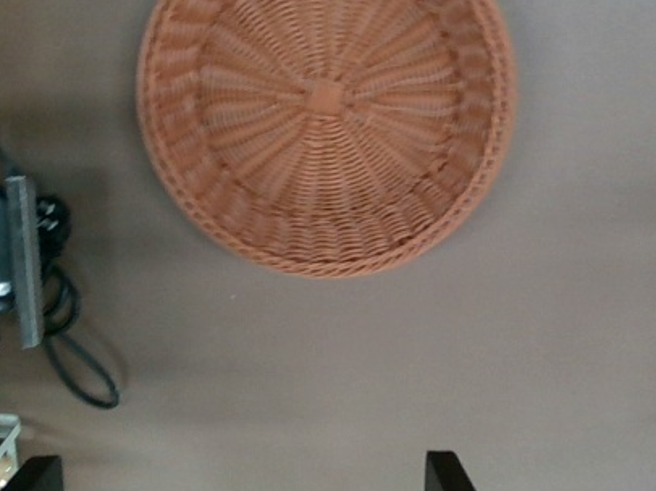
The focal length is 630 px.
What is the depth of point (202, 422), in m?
0.662
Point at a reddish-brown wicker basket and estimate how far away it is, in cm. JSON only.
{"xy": [327, 91], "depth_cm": 52.8}
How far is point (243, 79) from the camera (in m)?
0.528
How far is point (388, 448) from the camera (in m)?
0.666
